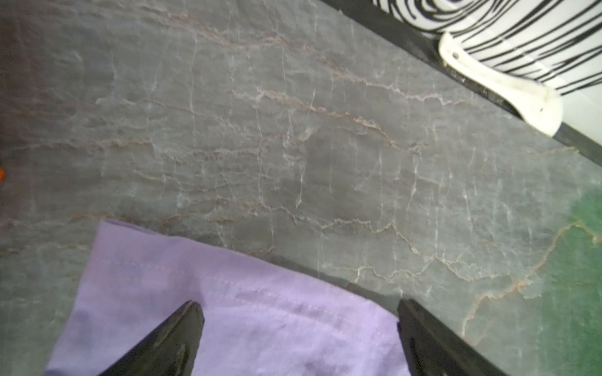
Quick one: depth of the spot at (335, 235)?
=> 12.3 cm.
what is distance of the spot at (113, 358) to the camera
=> 9.5 cm.
Which is farther away in this picture, the spot at (374, 150) or the spot at (495, 257)?
=> The spot at (495, 257).
I'm checking: the spot at (421, 81) further than 20 cm from the camera?
=> No.
